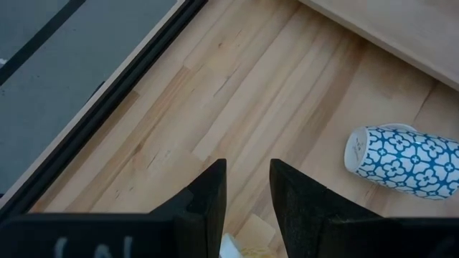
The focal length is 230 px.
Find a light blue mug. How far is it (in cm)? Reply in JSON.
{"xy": [405, 158], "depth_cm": 27.0}
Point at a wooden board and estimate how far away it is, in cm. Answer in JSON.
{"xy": [410, 26], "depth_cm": 34.4}
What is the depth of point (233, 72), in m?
0.37
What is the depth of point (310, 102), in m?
0.36
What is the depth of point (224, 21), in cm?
38.6
